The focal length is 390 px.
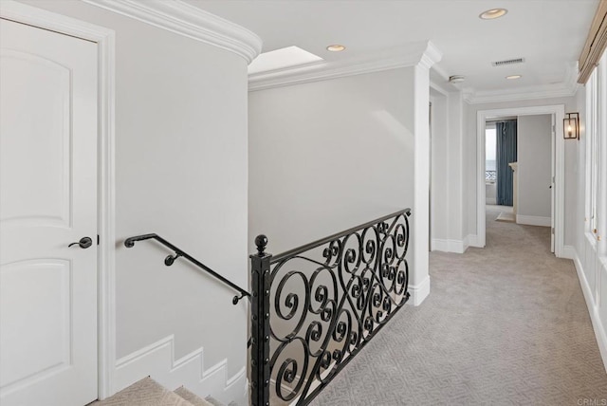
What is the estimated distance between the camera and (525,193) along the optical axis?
8.30 meters

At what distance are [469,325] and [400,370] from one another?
100 centimetres

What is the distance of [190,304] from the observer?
2617 mm

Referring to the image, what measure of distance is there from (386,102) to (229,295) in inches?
92.9

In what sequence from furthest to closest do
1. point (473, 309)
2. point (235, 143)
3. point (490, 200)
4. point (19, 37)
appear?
point (490, 200) > point (473, 309) > point (235, 143) > point (19, 37)

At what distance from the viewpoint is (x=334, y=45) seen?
136 inches

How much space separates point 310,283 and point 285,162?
2.58 m

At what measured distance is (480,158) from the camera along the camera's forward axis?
20.0ft

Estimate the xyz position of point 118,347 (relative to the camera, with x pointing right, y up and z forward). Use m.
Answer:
(-1.06, -0.82, 2.21)

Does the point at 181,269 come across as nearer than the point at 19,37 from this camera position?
No

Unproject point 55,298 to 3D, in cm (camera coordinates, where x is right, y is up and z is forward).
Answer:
(-128, -49, 201)

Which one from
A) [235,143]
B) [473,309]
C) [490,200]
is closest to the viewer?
[235,143]

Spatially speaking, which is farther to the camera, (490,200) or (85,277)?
(490,200)

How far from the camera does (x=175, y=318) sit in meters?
2.53

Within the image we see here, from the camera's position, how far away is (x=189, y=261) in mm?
2617

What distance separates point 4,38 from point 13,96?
253 mm

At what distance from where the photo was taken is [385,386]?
7.82ft

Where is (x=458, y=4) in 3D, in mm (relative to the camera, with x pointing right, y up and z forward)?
(1040, 1333, 2607)

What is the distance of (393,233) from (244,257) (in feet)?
4.87

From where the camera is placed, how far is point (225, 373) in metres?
2.87

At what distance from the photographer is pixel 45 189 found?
196 centimetres

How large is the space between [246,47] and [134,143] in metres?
1.30
